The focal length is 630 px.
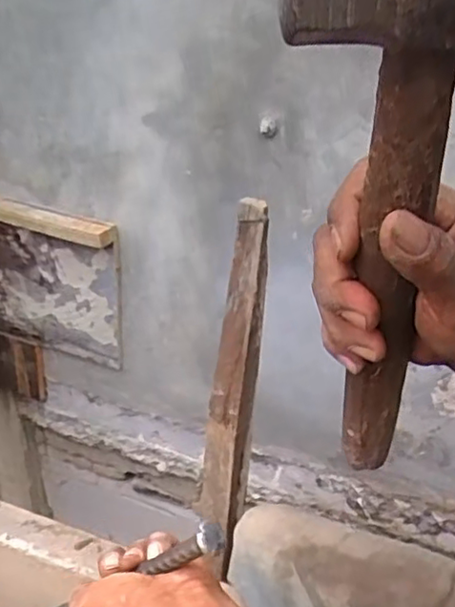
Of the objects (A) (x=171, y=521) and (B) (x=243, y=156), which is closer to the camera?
(B) (x=243, y=156)

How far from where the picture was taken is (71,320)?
5.398 feet

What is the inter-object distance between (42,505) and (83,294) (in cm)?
84.1

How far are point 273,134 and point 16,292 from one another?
2.713 feet

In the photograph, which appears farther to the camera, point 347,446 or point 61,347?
point 61,347

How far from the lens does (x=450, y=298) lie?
267 mm

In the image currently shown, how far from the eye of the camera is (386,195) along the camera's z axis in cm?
25.3

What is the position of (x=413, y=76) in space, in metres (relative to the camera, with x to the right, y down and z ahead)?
(0.064, -0.077, 0.220)

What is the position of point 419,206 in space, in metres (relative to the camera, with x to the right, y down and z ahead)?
(0.078, -0.039, 0.255)

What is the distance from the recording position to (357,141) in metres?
1.19

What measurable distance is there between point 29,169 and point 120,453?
0.81m

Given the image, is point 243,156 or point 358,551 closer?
point 358,551

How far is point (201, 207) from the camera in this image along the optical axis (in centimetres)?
138.1

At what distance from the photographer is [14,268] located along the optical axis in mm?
1667

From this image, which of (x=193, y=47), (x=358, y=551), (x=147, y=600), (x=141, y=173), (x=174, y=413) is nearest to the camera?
(x=147, y=600)

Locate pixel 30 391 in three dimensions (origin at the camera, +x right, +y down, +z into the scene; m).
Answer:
(-0.565, 0.257, 1.847)

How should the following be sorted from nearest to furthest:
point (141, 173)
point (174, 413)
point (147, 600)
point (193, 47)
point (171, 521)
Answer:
point (147, 600) → point (193, 47) → point (141, 173) → point (174, 413) → point (171, 521)

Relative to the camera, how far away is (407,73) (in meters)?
0.22

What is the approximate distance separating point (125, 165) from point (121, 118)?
102mm

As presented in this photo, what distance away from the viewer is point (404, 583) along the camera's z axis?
0.51 m

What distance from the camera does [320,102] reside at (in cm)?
118.0

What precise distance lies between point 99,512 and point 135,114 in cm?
127.1

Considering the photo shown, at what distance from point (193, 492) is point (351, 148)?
1.06 metres
